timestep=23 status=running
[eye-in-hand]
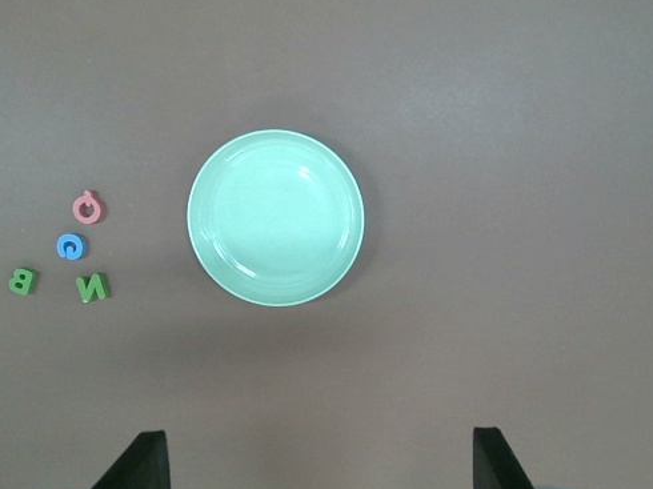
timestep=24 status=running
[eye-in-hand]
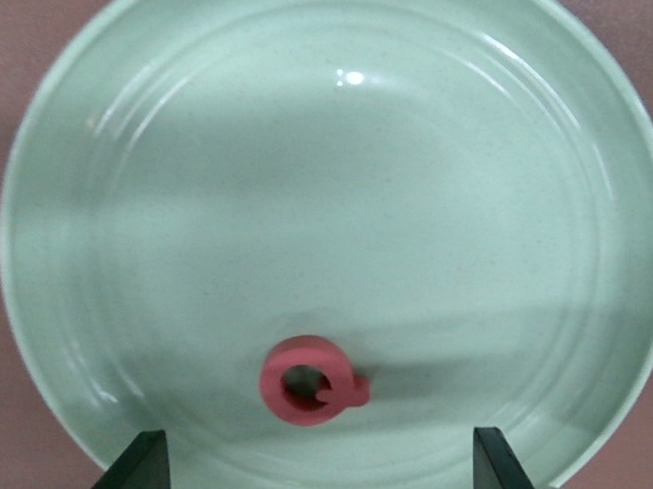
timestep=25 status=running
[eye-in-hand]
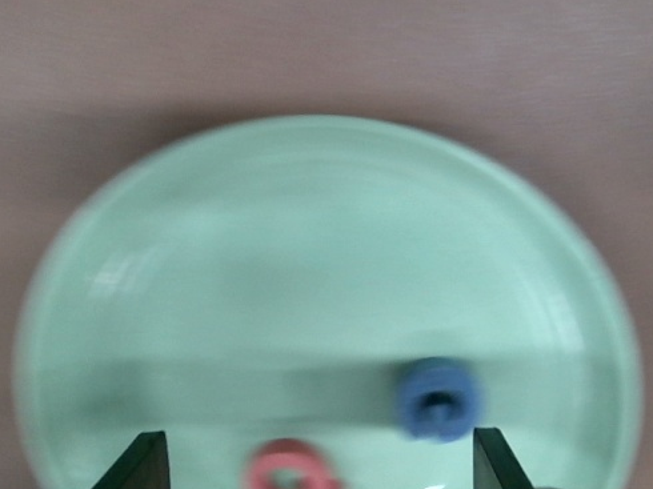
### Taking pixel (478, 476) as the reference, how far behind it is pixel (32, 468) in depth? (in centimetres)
7.5 cm

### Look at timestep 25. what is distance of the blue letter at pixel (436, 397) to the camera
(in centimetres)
17.9 cm

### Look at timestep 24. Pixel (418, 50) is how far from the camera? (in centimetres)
14.8 cm

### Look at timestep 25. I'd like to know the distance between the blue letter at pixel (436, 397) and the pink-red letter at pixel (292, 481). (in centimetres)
6.5 cm

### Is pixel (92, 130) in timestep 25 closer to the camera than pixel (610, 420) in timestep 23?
yep

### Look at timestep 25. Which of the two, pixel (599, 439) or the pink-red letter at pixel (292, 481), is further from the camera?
the pink-red letter at pixel (292, 481)

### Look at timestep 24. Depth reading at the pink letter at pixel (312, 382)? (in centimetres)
18.2 cm

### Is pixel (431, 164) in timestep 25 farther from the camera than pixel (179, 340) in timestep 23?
nope

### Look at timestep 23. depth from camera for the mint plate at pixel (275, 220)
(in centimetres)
60.3 cm

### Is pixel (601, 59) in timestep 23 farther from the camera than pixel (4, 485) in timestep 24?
yep

